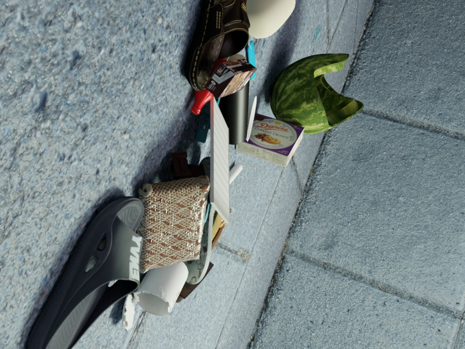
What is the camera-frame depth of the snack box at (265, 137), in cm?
129.0
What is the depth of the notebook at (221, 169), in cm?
93.9
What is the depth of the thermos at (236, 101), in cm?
102.6
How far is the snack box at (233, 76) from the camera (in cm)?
87.1
